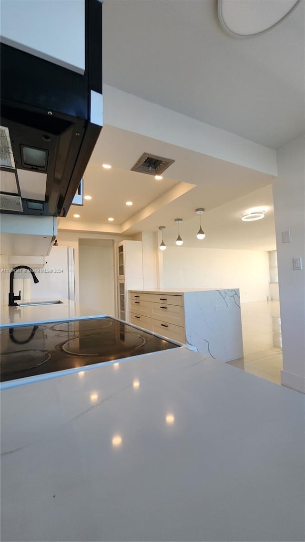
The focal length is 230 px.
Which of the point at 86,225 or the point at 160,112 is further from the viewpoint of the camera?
the point at 86,225

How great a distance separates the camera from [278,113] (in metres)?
1.76

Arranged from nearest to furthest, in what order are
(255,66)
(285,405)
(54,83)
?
(285,405) → (54,83) → (255,66)

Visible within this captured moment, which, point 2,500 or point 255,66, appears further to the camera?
point 255,66

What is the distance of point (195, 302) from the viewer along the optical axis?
2754mm

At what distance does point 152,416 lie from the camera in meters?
0.36

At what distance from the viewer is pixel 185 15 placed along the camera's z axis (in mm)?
1088

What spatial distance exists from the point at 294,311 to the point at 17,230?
2.36 m

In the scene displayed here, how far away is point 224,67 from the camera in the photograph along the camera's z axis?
1.35 m

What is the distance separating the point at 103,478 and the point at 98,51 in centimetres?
80

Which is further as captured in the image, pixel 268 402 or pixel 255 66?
pixel 255 66

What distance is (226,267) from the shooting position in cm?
923

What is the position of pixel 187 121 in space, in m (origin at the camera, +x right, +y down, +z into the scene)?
(0.28, -1.18, 1.80)

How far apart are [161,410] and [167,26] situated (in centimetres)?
163

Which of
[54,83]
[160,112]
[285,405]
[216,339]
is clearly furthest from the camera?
[216,339]

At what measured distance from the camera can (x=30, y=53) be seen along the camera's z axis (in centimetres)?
44

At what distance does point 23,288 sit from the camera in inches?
125

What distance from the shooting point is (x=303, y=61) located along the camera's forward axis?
4.40ft

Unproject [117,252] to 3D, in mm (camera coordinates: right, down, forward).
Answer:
(-764, -416, 5055)

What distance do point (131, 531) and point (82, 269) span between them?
6.33 m

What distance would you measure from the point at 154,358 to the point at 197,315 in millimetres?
2200

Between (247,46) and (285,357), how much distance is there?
2425mm

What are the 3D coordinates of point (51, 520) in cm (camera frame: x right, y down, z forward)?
(-9, 23, 21)
